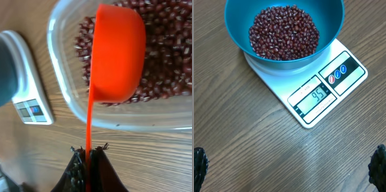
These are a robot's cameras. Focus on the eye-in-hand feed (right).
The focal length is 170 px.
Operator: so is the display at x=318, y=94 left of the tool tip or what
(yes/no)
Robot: no
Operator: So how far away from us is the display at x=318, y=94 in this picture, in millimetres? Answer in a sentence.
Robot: That's 290mm.
